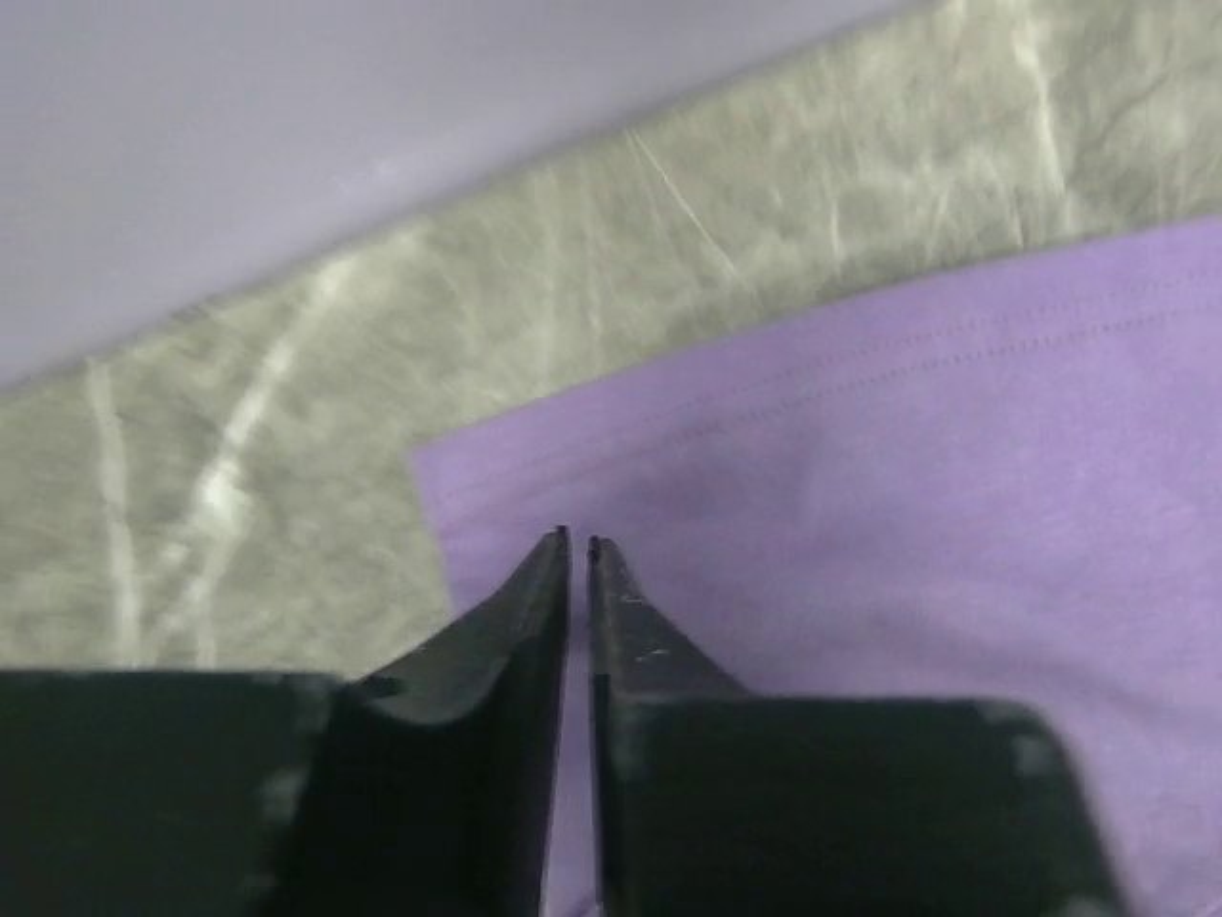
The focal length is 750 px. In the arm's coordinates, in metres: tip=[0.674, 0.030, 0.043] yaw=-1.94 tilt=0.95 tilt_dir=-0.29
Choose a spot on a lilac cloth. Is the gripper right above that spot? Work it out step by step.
Lilac cloth: pixel (940, 486)
Spot straight below the gripper: (590, 547)
Gap right in the image ≈ 0.074 m
Gap up in the image ≈ 0.015 m
Image right, in the arm's axes = (cos(yaw), sin(yaw)) = (cos(-1.94), sin(-1.94)) = (-0.361, -0.933)
Image up, in the arm's axes = (-sin(yaw), cos(yaw)) = (0.933, -0.361)
Move = gap right · image right + gap up · image up = 0.074 · (-0.361, -0.933) + 0.015 · (0.933, -0.361) = (-0.013, -0.074) m
Goal = tip + move = (0.674, 0.030) + (-0.013, -0.074) = (0.661, -0.044) m
Distance to move = √((-0.013)² + (-0.074)²) = 0.075 m
Lined up (within 0.02 m)? 0.075 ≥ 0.02, so no
